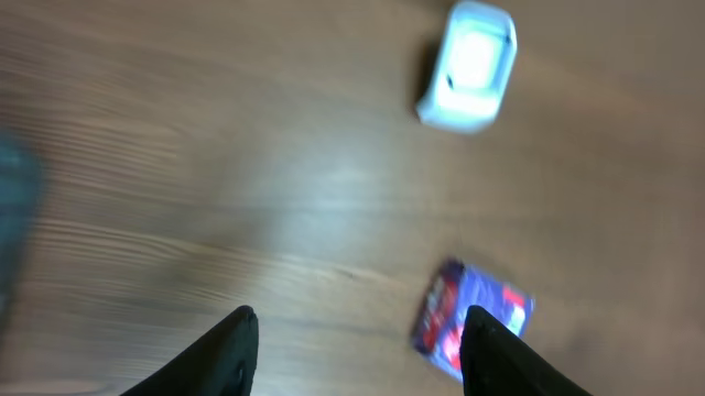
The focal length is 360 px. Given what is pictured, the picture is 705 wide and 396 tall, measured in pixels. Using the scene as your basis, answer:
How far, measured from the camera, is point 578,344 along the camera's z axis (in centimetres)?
55.0

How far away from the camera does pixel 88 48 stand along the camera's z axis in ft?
1.291

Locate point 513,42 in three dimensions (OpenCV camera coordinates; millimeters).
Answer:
(196, -194, 438)

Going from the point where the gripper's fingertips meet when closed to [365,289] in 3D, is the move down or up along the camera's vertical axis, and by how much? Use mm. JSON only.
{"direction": "down", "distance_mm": 84}

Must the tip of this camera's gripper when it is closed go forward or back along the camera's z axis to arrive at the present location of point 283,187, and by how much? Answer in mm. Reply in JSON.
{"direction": "forward", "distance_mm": 348}

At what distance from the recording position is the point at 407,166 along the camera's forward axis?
0.487 meters

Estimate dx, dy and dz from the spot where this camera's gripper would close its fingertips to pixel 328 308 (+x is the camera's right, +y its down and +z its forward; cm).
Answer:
(-3.2, 10.4, 35.6)

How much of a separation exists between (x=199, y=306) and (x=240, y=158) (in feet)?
0.587

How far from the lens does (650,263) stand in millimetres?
596

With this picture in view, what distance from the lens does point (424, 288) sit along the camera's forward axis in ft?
1.595

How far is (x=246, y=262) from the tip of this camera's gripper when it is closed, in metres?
0.359

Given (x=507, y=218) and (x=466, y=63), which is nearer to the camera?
(x=466, y=63)

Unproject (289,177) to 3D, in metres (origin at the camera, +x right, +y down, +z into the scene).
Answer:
(-0.082, -0.027, 0.445)

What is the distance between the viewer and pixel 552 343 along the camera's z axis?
537 millimetres

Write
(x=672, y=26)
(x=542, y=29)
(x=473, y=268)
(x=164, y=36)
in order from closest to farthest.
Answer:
(x=164, y=36)
(x=473, y=268)
(x=542, y=29)
(x=672, y=26)

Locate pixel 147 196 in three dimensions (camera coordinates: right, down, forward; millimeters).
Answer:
(-236, -4, 402)

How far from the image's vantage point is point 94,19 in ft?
1.301

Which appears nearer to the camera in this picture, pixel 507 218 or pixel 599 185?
pixel 507 218

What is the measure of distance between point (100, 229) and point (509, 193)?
529mm

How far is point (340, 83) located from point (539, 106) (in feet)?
1.031

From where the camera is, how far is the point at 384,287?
1.547ft

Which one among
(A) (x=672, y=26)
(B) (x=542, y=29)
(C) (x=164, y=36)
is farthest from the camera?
(A) (x=672, y=26)

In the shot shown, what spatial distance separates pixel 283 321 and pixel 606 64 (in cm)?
64.6

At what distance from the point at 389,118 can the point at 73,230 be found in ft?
1.288

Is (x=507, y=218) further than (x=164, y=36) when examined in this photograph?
Yes

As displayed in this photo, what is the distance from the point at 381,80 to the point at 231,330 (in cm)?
45.2

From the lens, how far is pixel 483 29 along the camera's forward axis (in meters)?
0.424
